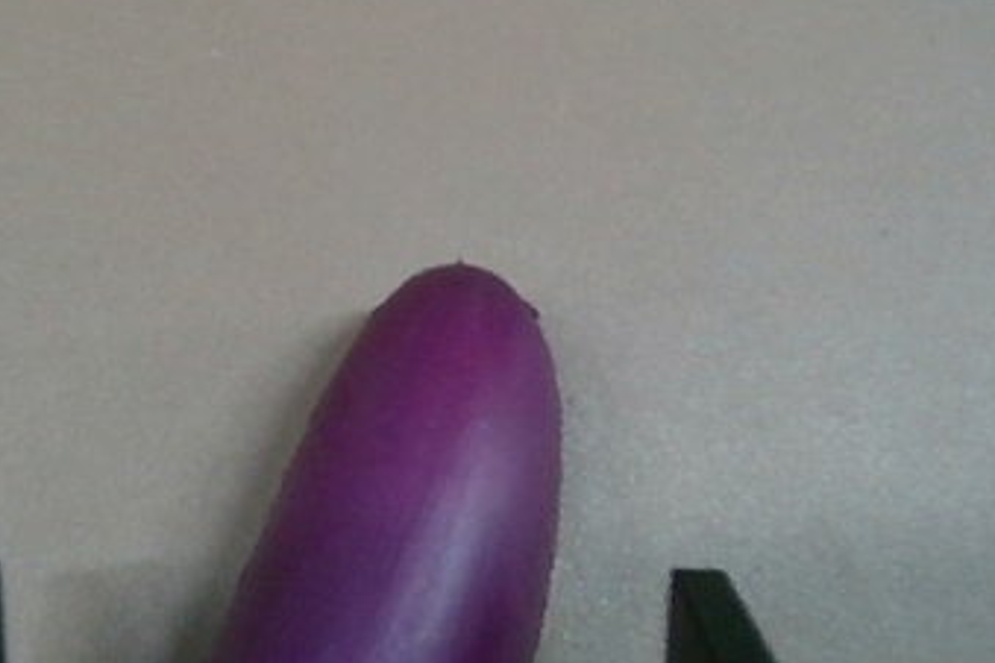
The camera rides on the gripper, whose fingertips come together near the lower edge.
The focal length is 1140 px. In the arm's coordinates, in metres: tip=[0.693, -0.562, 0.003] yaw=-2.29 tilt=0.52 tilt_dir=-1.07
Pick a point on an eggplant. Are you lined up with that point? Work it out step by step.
Eggplant: pixel (415, 579)
Going straight down, the gripper lands at: (337, 636)
Gap right in the image ≈ 0.005 m
Gap up in the image ≈ 0.005 m
Image right, in the arm's axes = (cos(yaw), sin(yaw)) = (cos(-2.29), sin(-2.29)) = (-0.659, -0.752)
Image up, in the arm's axes = (-sin(yaw), cos(yaw)) = (0.752, -0.659)
Move = gap right · image right + gap up · image up = 0.005 · (-0.659, -0.752) + 0.005 · (0.752, -0.659) = (0.000, -0.007) m
New position = tip + move = (0.693, -0.562) + (0.000, -0.007) = (0.693, -0.569) m
Length of the move = √(0.000² + (-0.007)²) = 0.007 m
Lined up (within 0.02 m)? 0.007 < 0.02, so yes
